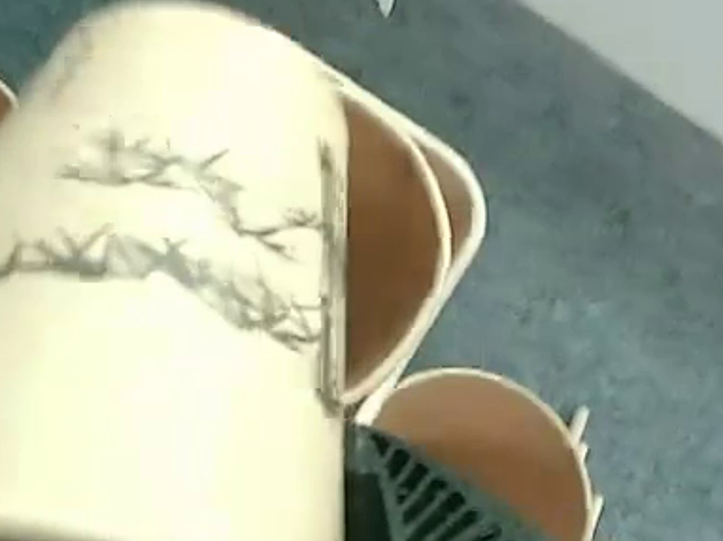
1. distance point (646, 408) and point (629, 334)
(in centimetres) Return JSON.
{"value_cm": 3.2}
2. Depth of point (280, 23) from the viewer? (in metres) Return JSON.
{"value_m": 0.371}
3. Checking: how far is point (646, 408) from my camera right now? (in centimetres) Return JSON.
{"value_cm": 35.6}
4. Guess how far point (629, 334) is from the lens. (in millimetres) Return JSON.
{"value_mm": 365}
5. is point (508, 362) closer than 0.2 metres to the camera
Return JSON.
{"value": false}
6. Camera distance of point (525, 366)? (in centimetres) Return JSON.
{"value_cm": 34.9}
